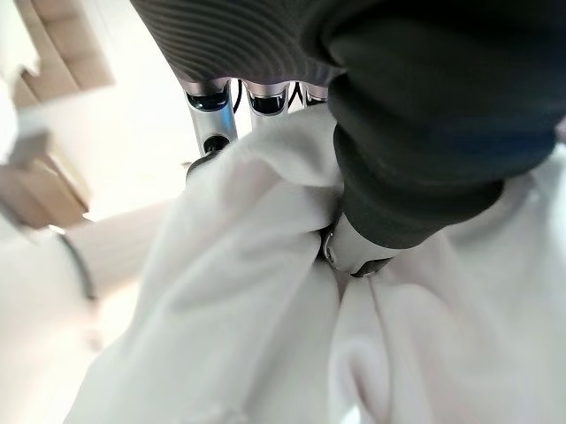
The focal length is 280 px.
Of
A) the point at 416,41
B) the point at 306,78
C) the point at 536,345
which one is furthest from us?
the point at 536,345

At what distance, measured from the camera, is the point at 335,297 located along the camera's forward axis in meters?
0.091

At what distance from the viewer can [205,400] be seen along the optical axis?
2.94 inches

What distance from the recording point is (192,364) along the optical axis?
0.078 metres

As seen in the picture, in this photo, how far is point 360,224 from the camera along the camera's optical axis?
6.9 centimetres

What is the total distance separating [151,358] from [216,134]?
0.084 metres

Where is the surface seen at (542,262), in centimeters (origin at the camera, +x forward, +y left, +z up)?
(10.7, -9.9, -1.4)

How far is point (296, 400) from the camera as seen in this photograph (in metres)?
0.078

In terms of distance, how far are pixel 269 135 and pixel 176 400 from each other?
0.255 feet

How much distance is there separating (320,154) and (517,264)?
0.307 ft

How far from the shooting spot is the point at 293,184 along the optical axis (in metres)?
0.079

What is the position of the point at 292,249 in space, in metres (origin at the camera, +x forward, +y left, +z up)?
(0.084, -0.001, -0.007)

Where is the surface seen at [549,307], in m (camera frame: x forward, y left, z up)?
(0.100, -0.095, -0.030)

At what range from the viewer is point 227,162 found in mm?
80

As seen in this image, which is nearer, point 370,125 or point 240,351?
point 370,125

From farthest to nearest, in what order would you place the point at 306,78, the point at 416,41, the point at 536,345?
1. the point at 536,345
2. the point at 306,78
3. the point at 416,41

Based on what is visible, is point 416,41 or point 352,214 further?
point 352,214

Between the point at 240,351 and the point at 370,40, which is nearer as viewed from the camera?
the point at 370,40

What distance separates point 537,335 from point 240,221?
0.109 m

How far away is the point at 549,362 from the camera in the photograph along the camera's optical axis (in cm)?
9.2

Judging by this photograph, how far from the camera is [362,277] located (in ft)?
0.308

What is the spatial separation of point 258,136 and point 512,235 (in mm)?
110

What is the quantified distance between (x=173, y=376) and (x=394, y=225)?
7.3 centimetres
